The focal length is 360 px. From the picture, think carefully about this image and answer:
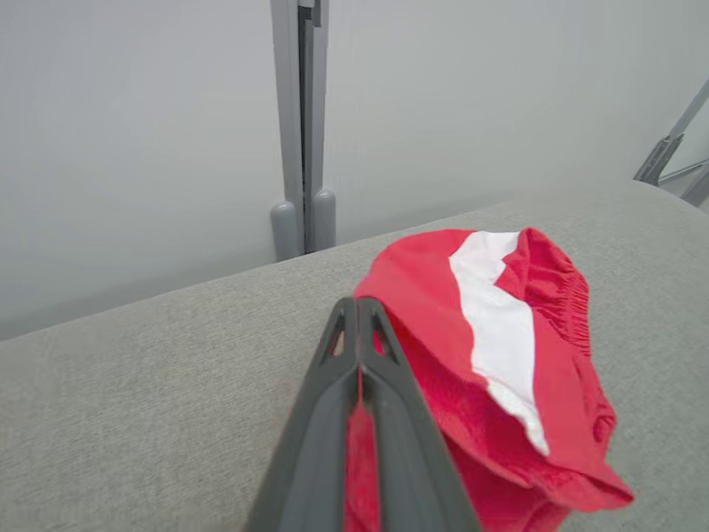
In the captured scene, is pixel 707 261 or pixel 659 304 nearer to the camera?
pixel 659 304

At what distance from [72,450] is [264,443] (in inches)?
3.70

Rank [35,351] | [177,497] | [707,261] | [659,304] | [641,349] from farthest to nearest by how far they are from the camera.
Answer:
1. [707,261]
2. [659,304]
3. [641,349]
4. [35,351]
5. [177,497]

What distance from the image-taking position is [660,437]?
0.671 feet

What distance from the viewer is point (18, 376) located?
0.663 ft

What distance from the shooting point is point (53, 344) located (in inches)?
8.67

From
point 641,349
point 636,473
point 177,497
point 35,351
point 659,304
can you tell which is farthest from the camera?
point 659,304

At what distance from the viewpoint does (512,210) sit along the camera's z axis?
38.3 centimetres

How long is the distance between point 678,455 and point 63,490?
332 mm

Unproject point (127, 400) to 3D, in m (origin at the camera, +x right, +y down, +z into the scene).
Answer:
(-0.125, 0.074, 0.196)

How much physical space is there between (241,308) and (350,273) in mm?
85

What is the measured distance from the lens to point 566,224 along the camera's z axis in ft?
1.21

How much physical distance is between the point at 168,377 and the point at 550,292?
0.25 m

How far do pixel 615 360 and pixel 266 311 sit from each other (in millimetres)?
247

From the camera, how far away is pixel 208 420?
0.626ft

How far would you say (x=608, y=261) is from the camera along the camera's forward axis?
0.33 metres

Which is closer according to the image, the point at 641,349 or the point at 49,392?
the point at 49,392

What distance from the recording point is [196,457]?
17.6cm

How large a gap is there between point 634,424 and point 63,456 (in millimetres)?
319

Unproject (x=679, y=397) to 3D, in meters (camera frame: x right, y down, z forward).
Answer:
(0.220, 0.089, 0.227)

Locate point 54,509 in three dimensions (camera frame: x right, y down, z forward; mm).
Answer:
(-136, 110, 155)

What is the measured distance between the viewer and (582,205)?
0.40m

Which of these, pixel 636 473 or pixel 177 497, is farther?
pixel 636 473
